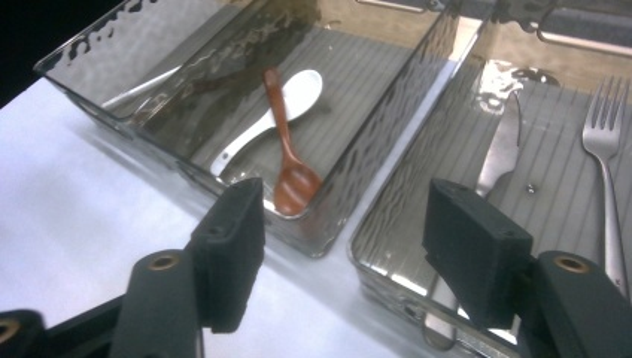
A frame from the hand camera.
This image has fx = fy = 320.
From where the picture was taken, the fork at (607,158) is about twenty-four centimetres away.
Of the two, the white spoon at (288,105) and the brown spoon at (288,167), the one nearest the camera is the brown spoon.
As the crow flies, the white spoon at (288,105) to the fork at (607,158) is twenty-six centimetres.
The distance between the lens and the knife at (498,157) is twenty-five centimetres.
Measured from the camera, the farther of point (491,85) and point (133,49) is point (133,49).
